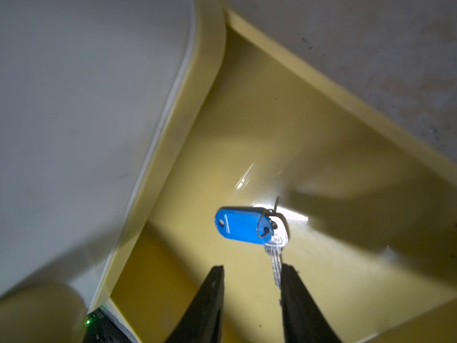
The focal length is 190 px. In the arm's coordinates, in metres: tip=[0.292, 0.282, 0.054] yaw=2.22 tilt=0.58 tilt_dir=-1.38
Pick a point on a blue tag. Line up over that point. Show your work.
Blue tag: at (236, 220)
Going straight down, the gripper lands at: (277, 237)
Error right in the picture ~ -0.029 m
Error up in the picture ~ 0.007 m
Picture right, in the arm's axes = (cos(yaw), sin(yaw)) = (cos(2.22), sin(2.22)) = (-0.605, 0.797)
Picture up, in the arm's axes = (-sin(yaw), cos(yaw)) = (-0.797, -0.605)
Move = error right * picture right + error up * picture up = -0.029 * (-0.605, 0.797) + 0.007 * (-0.797, -0.605) = (0.012, -0.027) m
New position = tip + move = (0.292, 0.282) + (0.012, -0.027) = (0.304, 0.255) m
Distance to move = sqrt(0.012**2 + (-0.027)**2) = 0.030 m
Lined up before the move (within 0.02 m)? 0.030 >= 0.02, so no
